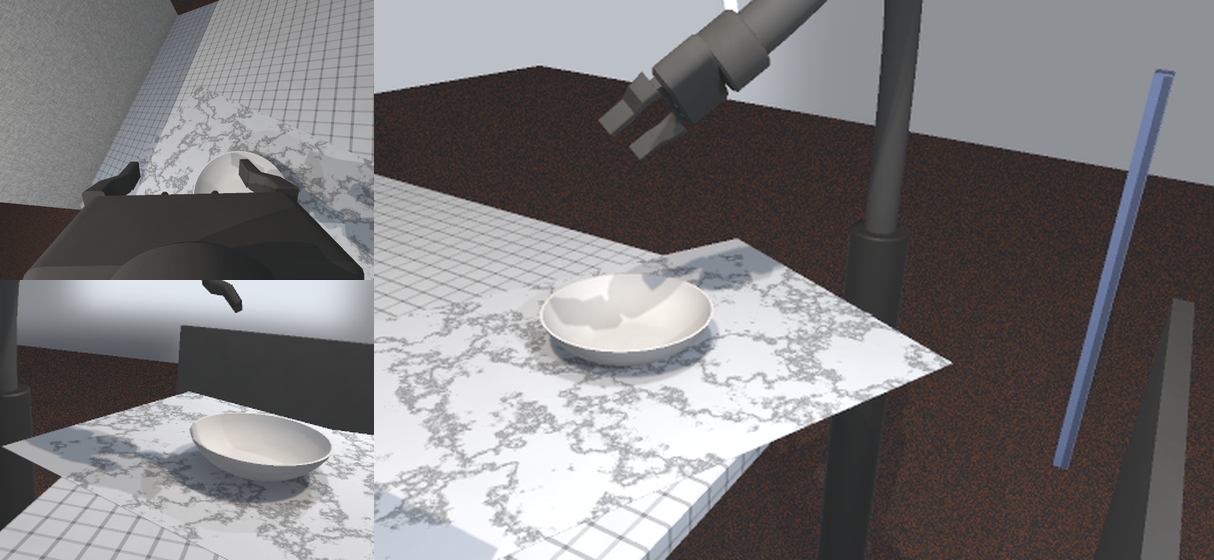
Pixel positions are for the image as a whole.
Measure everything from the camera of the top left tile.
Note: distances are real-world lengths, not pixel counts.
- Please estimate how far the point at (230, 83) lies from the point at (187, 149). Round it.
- 23 centimetres
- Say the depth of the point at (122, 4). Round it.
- 62 centimetres
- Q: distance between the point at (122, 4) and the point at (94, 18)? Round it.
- 14 centimetres
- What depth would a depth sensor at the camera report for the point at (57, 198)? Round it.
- 53 centimetres
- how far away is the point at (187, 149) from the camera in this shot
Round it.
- 47 centimetres
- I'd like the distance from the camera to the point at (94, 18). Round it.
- 55 centimetres
